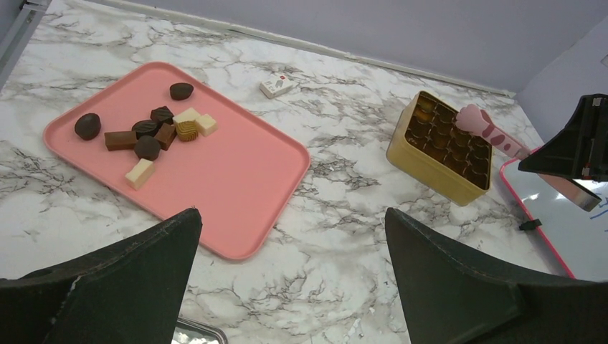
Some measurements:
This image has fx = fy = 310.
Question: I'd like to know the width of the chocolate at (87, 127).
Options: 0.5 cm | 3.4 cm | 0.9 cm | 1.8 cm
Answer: 3.4 cm

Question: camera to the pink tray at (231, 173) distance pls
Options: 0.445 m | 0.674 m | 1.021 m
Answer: 0.445 m

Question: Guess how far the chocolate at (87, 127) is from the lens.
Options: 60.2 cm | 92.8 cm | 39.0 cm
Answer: 39.0 cm

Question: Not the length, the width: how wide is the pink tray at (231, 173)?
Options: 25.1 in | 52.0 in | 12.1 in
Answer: 12.1 in

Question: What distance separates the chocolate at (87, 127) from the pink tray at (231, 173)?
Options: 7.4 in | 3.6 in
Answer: 7.4 in

